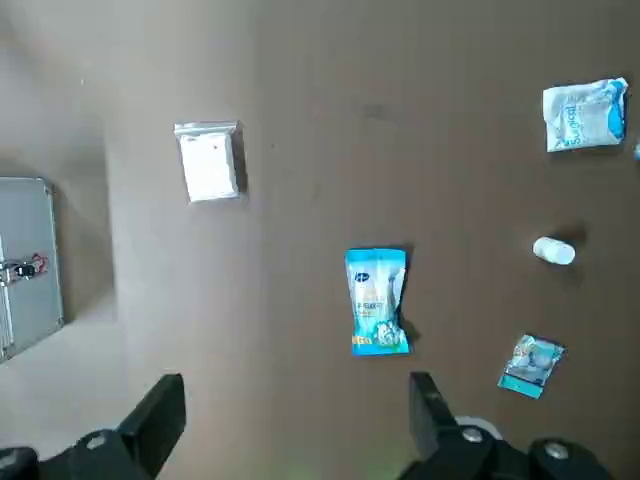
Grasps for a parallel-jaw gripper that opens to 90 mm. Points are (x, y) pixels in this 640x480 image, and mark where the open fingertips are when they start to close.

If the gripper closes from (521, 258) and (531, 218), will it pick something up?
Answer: No

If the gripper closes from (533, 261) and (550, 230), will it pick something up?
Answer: No

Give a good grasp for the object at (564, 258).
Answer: [[545, 266], [560, 234]]

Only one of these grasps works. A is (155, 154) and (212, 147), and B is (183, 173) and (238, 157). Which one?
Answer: B

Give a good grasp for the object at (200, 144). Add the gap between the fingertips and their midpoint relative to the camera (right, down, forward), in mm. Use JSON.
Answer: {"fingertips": [[181, 169], [239, 163]], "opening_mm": 90, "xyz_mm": [-168, -114, 587]}

